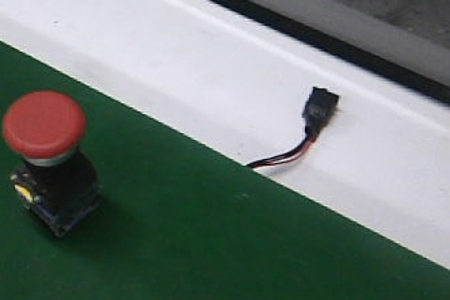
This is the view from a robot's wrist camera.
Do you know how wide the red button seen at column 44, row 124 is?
0.037 m.
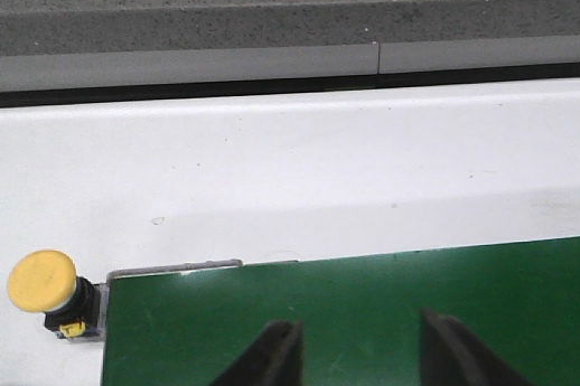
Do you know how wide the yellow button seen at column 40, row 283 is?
0.037 m.
